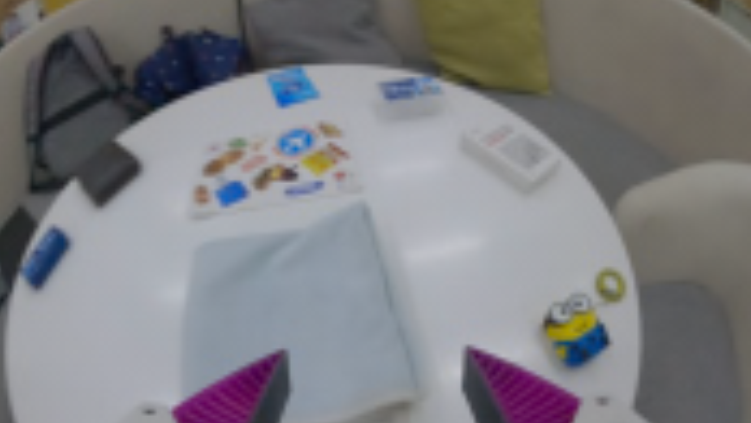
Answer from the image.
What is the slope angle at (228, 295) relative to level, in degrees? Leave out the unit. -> 3
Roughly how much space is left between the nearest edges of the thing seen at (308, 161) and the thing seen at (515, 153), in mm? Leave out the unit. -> 142
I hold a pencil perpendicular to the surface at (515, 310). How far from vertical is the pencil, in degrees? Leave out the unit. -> 0
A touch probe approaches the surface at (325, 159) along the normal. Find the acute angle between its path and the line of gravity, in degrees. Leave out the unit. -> 0
